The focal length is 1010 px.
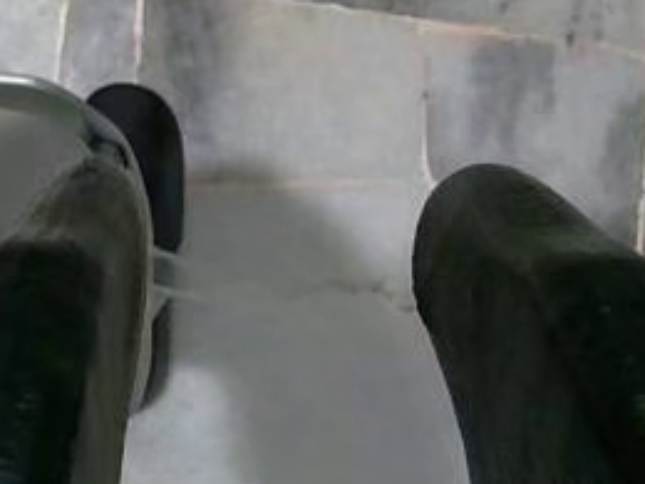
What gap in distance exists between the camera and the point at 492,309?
0.08 m

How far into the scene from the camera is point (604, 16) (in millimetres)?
650

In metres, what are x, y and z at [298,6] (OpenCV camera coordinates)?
(-0.015, -0.146, 0.615)

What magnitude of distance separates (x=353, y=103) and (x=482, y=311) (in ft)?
1.80

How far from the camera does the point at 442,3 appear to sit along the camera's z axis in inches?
24.87

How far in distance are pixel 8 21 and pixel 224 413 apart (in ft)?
0.91

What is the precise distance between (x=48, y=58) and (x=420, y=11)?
0.768 ft

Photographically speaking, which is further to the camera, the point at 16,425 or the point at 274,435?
the point at 274,435

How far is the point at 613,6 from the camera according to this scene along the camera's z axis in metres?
0.65

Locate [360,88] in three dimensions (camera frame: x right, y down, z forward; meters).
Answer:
(0.023, -0.096, 0.627)

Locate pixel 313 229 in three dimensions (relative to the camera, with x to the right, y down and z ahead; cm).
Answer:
(-0.7, -0.8, 63.1)

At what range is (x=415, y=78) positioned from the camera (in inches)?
24.94

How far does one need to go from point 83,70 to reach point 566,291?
0.56m

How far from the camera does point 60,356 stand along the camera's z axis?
0.07 meters

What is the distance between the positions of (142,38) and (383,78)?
0.498ft

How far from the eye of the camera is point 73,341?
0.219 ft

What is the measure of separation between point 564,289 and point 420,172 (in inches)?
22.43

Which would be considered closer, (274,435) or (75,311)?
(75,311)

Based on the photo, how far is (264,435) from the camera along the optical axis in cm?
63.6

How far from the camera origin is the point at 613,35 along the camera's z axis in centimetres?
65.3
